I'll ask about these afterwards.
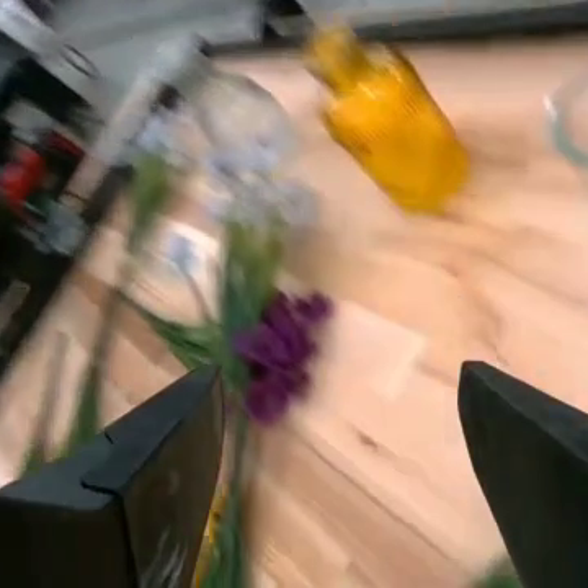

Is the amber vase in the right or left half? Right
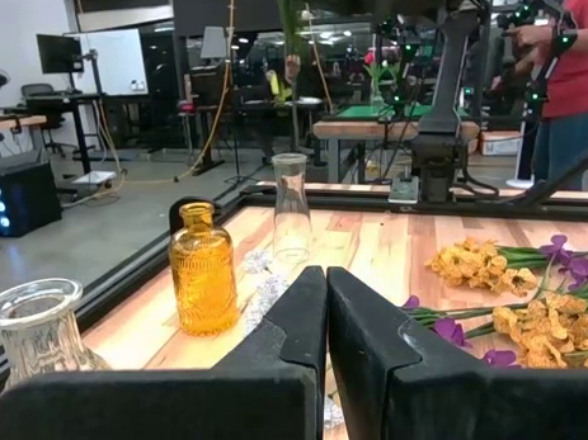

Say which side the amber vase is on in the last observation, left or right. Left
